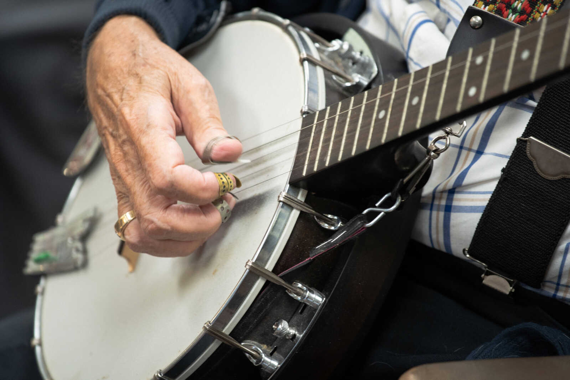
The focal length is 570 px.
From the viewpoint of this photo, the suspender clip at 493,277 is 0.467 m away.
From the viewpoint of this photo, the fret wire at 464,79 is 0.331 m away.
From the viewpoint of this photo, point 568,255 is 0.419 m away.
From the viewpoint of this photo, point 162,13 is 0.608 m away.
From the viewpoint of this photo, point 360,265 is 0.454 m away.
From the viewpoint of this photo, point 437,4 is 0.524 m away.
